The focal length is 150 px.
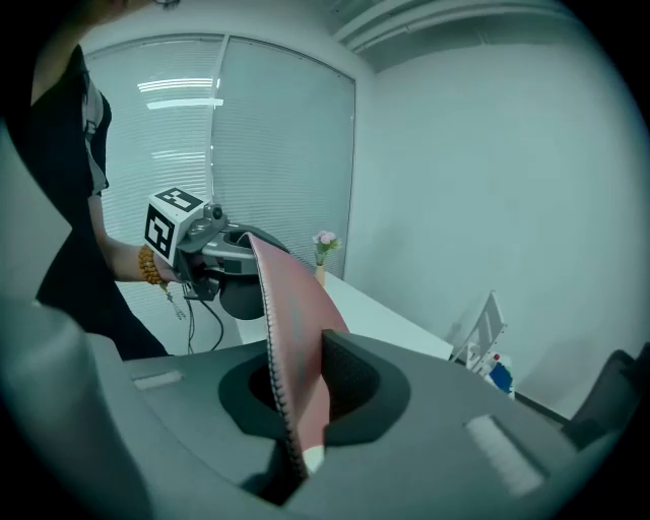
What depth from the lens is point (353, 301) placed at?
726 millimetres

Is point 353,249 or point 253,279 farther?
point 353,249

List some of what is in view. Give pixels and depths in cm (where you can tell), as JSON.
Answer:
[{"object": "tabletop", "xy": [391, 319], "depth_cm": 60.2}, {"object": "glass wall", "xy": [273, 141]}]

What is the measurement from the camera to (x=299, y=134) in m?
0.82

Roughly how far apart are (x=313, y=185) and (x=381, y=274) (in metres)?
0.91

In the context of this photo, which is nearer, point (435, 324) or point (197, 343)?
point (197, 343)

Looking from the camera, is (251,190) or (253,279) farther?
(251,190)

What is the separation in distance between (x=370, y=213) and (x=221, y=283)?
122.3 centimetres

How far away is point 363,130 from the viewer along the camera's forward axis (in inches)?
40.16

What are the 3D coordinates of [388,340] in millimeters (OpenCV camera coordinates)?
(234, 311, 503)

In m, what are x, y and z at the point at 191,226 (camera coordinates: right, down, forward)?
(-0.170, -0.038, 0.155)

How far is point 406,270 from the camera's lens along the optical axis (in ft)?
3.67

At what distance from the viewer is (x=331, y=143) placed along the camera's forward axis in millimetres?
966

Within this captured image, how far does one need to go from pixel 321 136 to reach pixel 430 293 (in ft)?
4.60

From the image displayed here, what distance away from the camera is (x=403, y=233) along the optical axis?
1.08 m

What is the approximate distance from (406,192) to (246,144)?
1096 mm

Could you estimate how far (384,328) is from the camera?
560 mm

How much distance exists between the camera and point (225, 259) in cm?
16.1
